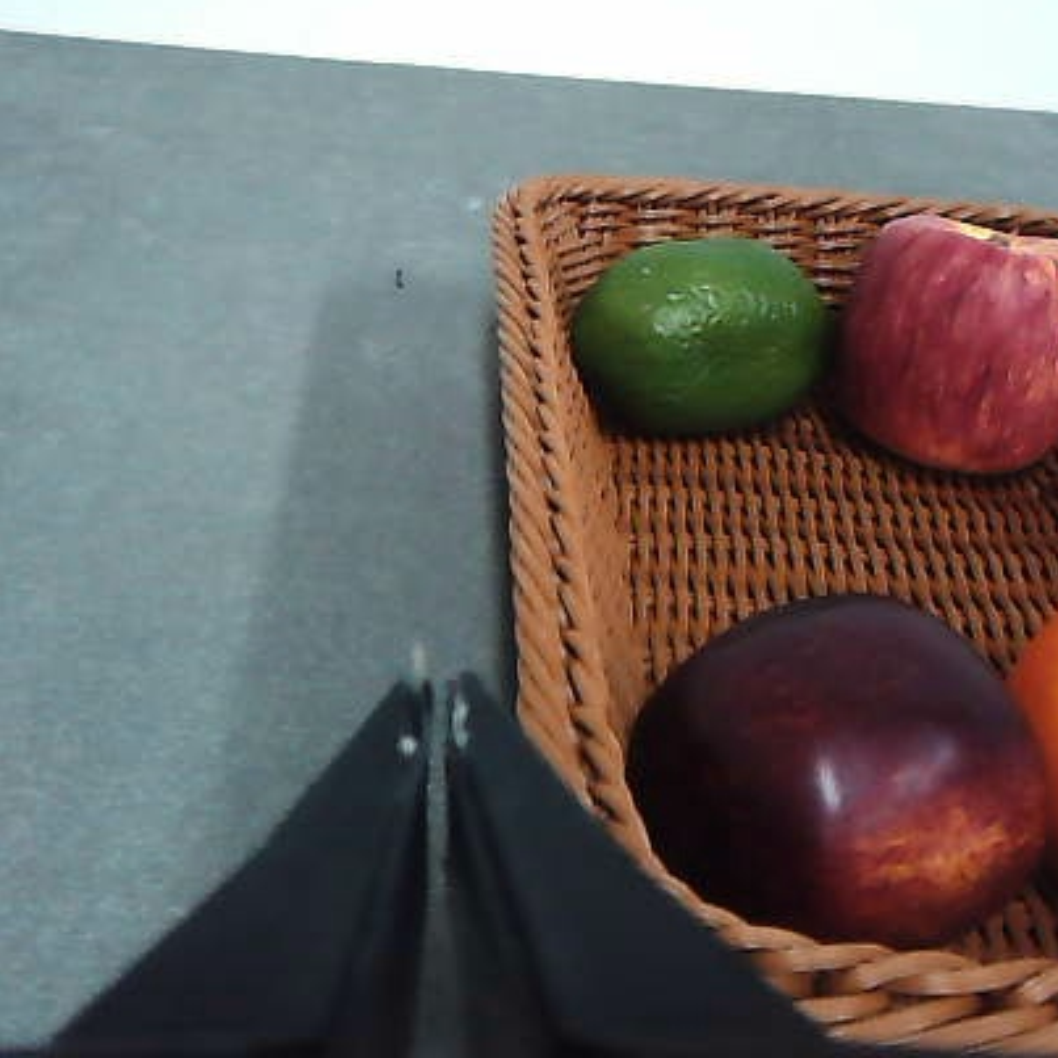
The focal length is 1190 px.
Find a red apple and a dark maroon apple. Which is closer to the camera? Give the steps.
Red apple: at (972, 324), depth ≈ 31.9 cm
Dark maroon apple: at (838, 770), depth ≈ 18.9 cm
Depths: 18.9 < 31.9
Answer: dark maroon apple
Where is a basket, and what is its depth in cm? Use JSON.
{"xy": [644, 544], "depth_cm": 31.7}
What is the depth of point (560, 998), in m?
0.072
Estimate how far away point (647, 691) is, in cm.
27.3
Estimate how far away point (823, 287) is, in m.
0.402
